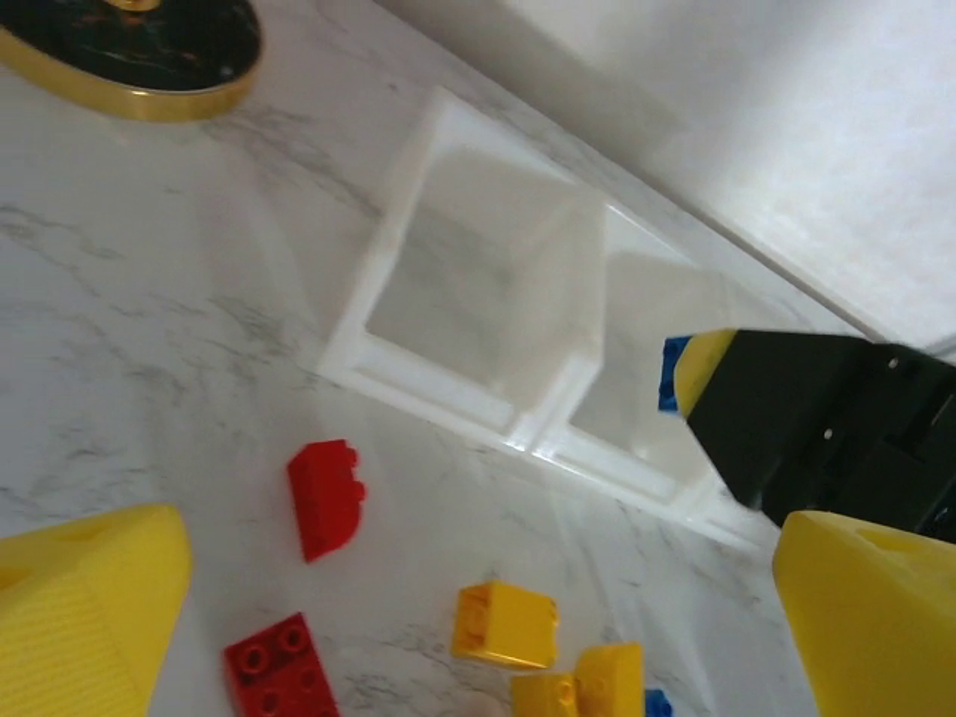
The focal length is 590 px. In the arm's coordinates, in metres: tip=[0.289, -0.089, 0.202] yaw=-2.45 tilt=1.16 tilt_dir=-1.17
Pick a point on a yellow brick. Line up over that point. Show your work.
Yellow brick: pixel (539, 695)
Spot straight below the gripper: (218, 638)
Error right in the image ~ 0.142 m
Error up in the image ~ -0.016 m
Image right, in the arm's axes = (cos(yaw), sin(yaw)) = (cos(-2.45), sin(-2.45)) = (-0.770, -0.638)
Image up, in the arm's axes = (-sin(yaw), cos(yaw)) = (0.638, -0.770)
Move = error right * image right + error up * image up = 0.142 * (-0.770, -0.638) + (-0.016) * (0.638, -0.770) = (-0.120, -0.078) m
Target = tip + move = (0.289, -0.089) + (-0.120, -0.078) = (0.169, -0.167) m
Length of the move = sqrt((-0.120)**2 + (-0.078)**2) = 0.143 m
Already lined up (within 0.02 m)? 0.143 >= 0.02, so no
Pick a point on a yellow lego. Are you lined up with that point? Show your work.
Yellow lego: pixel (505, 623)
Spot straight below the gripper: (218, 638)
Error right in the image ~ 0.118 m
Error up in the image ~ 0.012 m
Image right, in the arm's axes = (cos(yaw), sin(yaw)) = (cos(-2.45), sin(-2.45)) = (-0.770, -0.638)
Image up, in the arm's axes = (-sin(yaw), cos(yaw)) = (0.638, -0.770)
Move = error right * image right + error up * image up = 0.118 * (-0.770, -0.638) + 0.012 * (0.638, -0.770) = (-0.083, -0.085) m
Target = tip + move = (0.289, -0.089) + (-0.083, -0.085) = (0.206, -0.174) m
Length of the move = sqrt((-0.083)**2 + (-0.085)**2) = 0.119 m
Lined up (within 0.02 m)? 0.119 >= 0.02, so no
